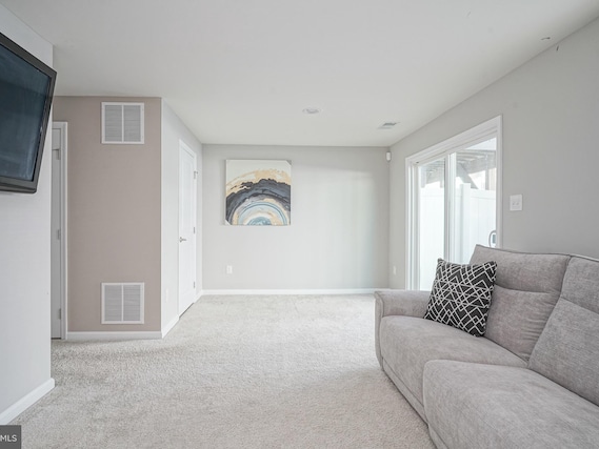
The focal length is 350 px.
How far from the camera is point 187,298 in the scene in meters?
4.71

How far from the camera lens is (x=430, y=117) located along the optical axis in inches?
168

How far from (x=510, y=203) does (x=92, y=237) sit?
3.86 metres

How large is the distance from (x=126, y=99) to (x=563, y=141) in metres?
3.76

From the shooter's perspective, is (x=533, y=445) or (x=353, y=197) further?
(x=353, y=197)

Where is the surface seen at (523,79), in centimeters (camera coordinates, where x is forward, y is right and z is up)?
(282, 174, 113)

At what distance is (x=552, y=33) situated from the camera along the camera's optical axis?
236cm

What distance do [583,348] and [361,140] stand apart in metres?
4.23

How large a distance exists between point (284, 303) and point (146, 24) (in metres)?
3.82

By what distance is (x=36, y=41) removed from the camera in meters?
2.28

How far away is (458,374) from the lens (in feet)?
5.50

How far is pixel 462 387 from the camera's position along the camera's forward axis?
1560mm

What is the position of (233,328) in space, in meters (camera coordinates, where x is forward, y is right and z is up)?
(3.87, -0.74, -1.15)

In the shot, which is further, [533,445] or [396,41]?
[396,41]

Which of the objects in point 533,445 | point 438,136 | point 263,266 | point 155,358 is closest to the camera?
point 533,445

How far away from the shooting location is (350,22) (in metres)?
2.20

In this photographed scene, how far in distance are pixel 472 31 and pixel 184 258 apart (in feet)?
12.6

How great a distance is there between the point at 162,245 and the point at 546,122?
3.45 metres

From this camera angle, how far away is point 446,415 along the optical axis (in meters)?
1.58

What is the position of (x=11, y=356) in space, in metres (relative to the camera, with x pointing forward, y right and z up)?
(2.04, -1.73, -0.79)

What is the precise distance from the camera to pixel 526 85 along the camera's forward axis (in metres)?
2.79

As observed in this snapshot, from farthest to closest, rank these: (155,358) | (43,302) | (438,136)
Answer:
1. (438,136)
2. (155,358)
3. (43,302)

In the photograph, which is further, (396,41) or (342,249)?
(342,249)
